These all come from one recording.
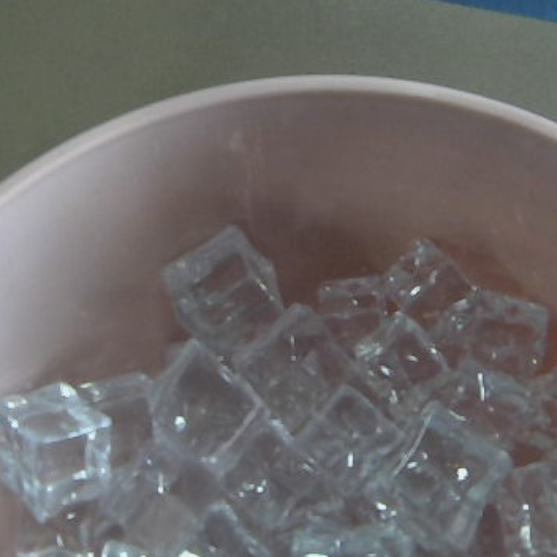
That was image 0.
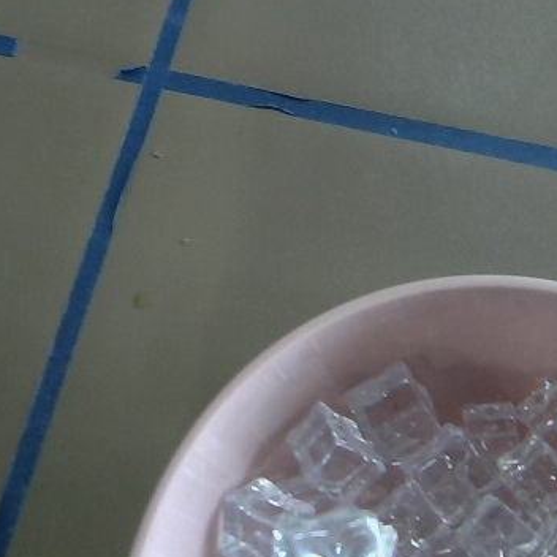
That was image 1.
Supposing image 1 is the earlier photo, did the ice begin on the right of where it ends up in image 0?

yes

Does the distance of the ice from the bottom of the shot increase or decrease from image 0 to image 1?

decrease

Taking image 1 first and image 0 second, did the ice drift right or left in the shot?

left

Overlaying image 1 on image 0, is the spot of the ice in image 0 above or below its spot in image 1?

above

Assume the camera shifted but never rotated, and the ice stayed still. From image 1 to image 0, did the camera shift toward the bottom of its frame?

yes

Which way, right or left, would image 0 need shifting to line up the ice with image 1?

right

